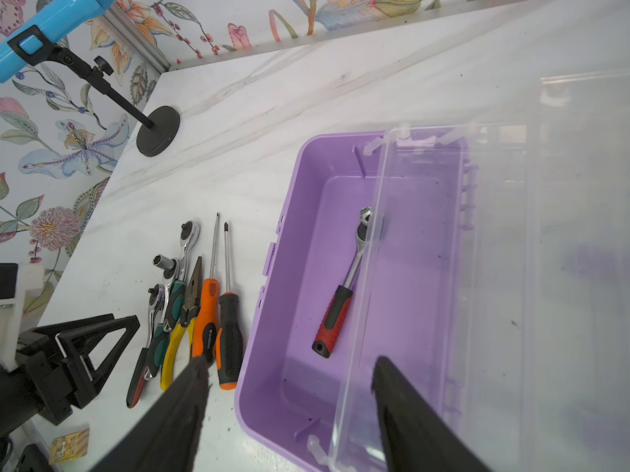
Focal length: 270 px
Work out how far the spot at pixel x=580, y=326 is from the camera's viewpoint.
Answer: Close to 22.7 centimeters.
which of the spot at pixel x=488, y=99 and the spot at pixel x=122, y=249 does the camera see from farther away
Answer: The spot at pixel x=122, y=249 is more distant.
From where this photo was taken, how far away is the spot at pixel x=328, y=336?
Answer: 27.0 centimeters or so.
From where this photo was taken, how far away is the spot at pixel x=565, y=85?
Answer: Close to 28.4 centimeters.
